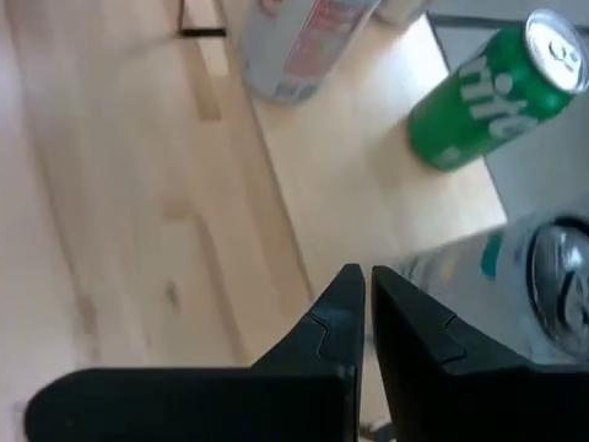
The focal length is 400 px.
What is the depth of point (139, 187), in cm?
37.1
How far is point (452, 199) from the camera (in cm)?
33.0
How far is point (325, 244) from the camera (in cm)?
27.3
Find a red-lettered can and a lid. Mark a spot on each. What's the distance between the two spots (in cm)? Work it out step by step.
Red-lettered can: pixel (300, 32), depth ≈ 21.7 cm
Lid: pixel (569, 269), depth ≈ 14.1 cm
Gap in the image plane ≈ 15.8 cm
Depth gap = 21.7 - 14.1 = 7.6 cm
Total distance = sqrt(gap in the image plane^2 + depth gap^2) = sqrt(15.8^2 + 7.6^2) = 17.5 cm
